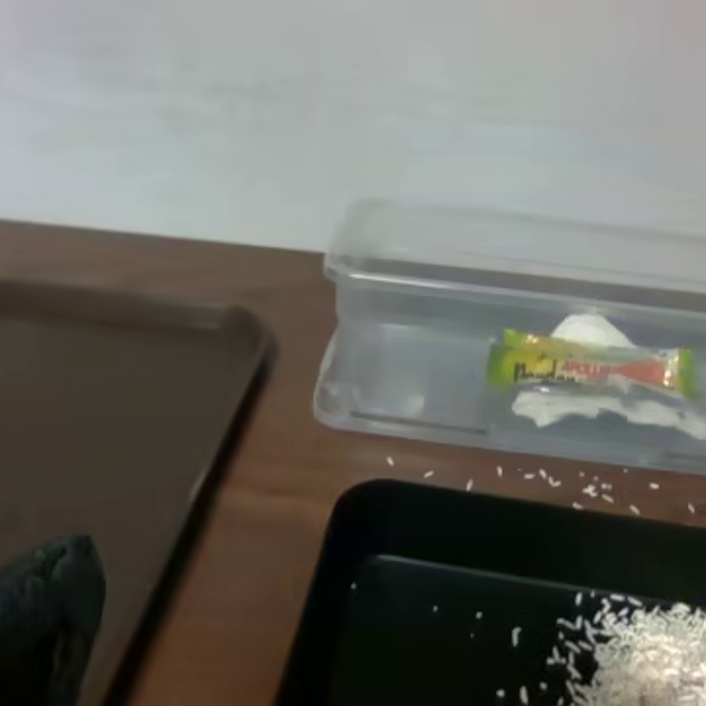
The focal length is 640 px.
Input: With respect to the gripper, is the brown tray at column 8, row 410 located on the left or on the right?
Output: Left!
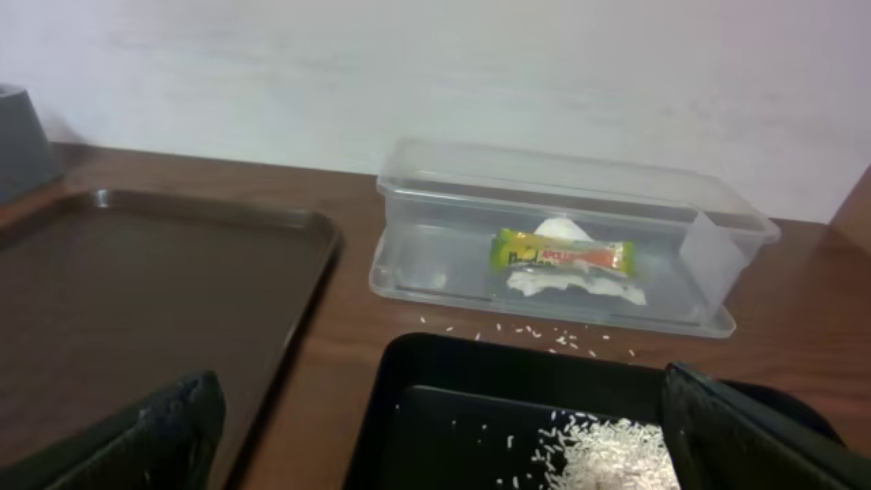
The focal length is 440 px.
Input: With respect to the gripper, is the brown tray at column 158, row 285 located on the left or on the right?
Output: Left!
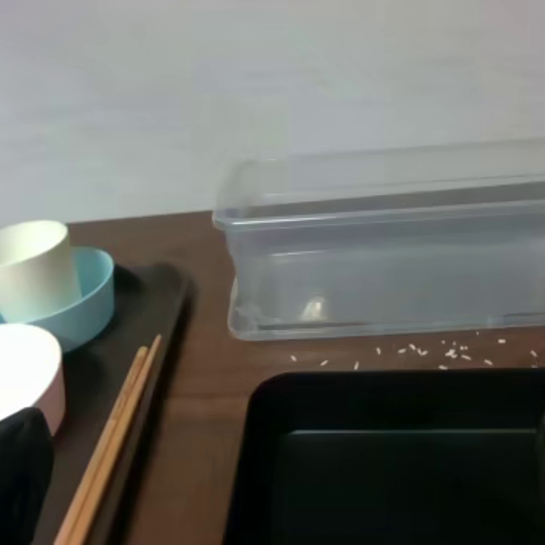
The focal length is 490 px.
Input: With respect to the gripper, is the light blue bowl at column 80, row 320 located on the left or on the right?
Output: Left!
